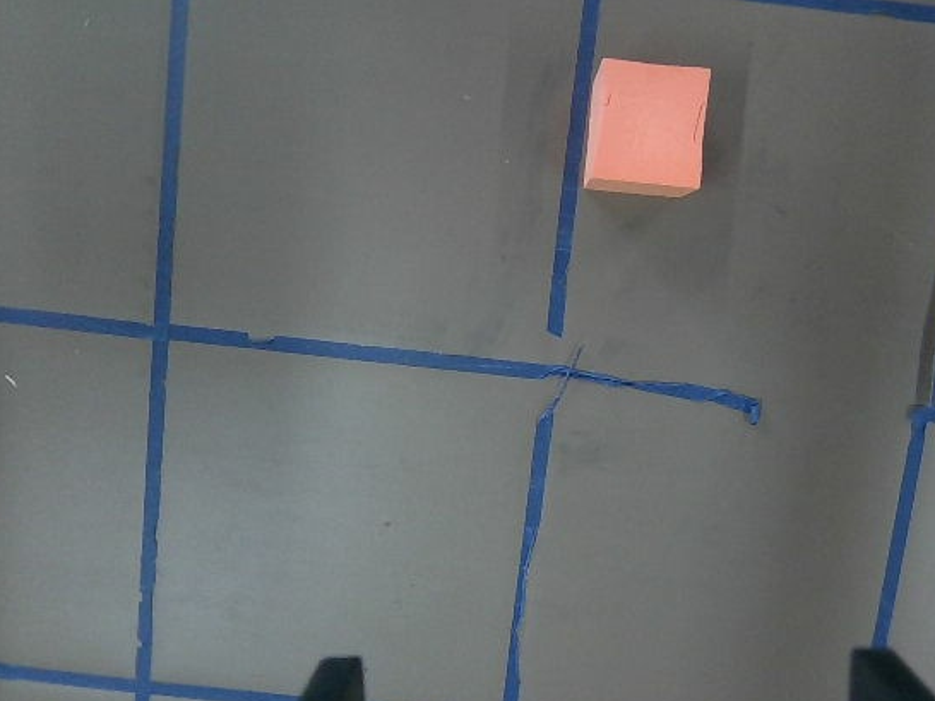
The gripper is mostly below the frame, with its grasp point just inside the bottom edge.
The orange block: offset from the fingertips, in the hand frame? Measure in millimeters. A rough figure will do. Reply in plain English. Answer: Move 43mm to the right, 173mm up and 285mm forward.
